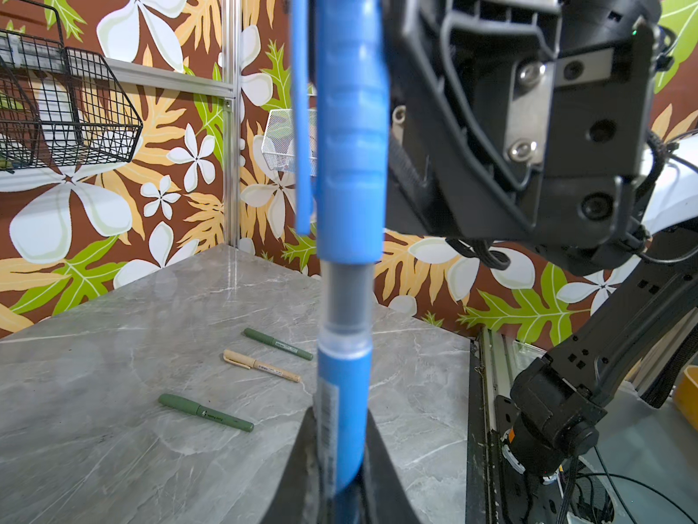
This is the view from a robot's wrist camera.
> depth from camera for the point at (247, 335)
~543 millimeters
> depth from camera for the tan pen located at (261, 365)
~484 millimeters
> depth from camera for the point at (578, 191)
~95 millimeters
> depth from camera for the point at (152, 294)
~596 millimeters
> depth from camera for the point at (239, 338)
~535 millimeters
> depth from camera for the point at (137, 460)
~337 millimeters
